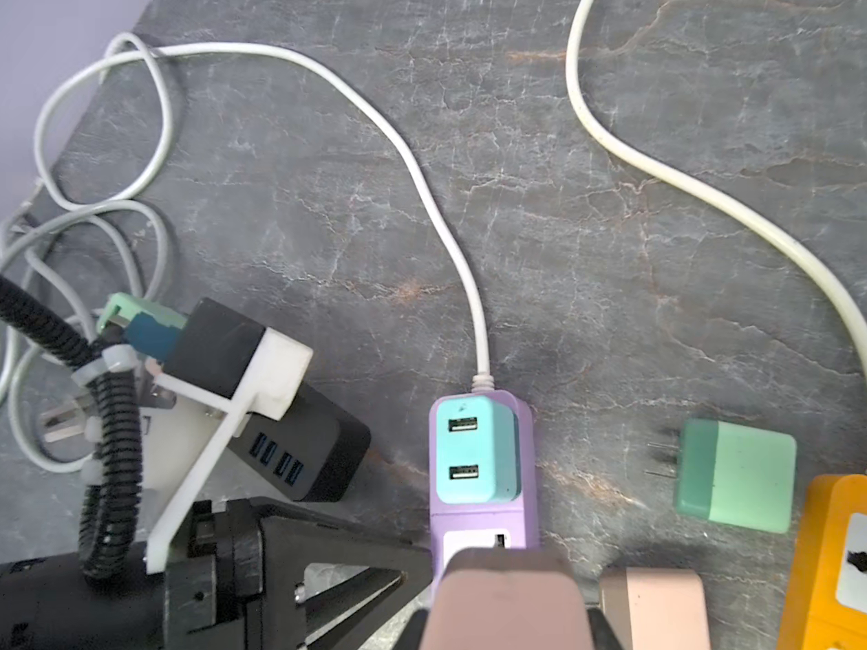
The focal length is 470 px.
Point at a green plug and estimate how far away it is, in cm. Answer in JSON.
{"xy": [733, 462], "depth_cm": 20.4}
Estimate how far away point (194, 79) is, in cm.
41.3
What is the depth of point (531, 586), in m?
0.078
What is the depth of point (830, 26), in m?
0.262
